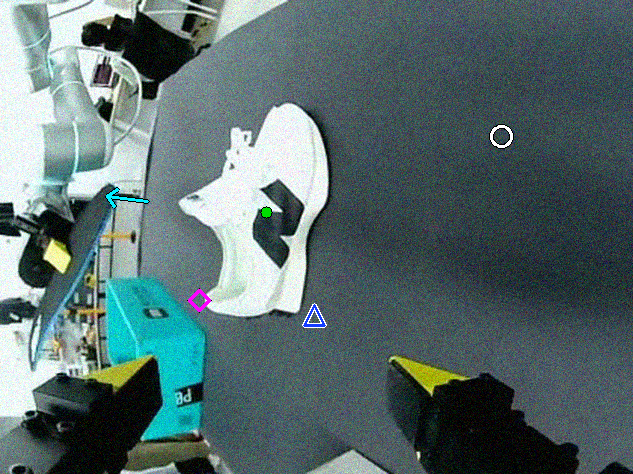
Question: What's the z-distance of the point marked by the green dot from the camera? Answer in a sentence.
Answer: The distance from the camera to the point marked by the green dot comes out to 37.5 cm.

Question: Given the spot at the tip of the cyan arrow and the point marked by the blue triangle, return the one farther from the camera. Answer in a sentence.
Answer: Checking the spot at the tip of the cyan arrow against the point marked by the blue triangle, the farther from the camera turns out to be the point marked by the blue triangle.

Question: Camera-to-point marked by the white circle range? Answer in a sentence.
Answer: Relative to the camera, the point marked by the white circle sits at a depth of 25.4 cm.

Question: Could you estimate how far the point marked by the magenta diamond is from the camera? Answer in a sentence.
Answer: In camera coordinates, the point marked by the magenta diamond has a depth of 65.5 cm.

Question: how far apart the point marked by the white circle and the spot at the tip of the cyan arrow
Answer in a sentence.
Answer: The distance of the point marked by the white circle from the spot at the tip of the cyan arrow is about 39.8 cm.

